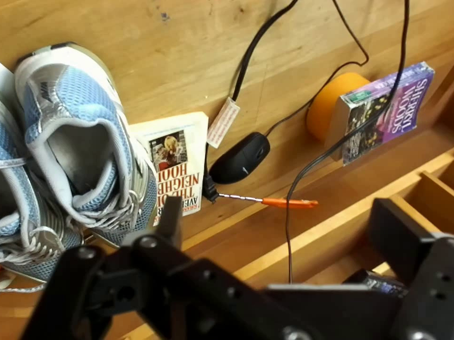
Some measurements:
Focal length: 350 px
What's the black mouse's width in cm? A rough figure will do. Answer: approx. 5 cm
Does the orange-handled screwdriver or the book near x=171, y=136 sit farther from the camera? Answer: the orange-handled screwdriver
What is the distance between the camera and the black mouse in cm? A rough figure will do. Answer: approx. 52 cm
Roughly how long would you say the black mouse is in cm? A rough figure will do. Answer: approx. 10 cm
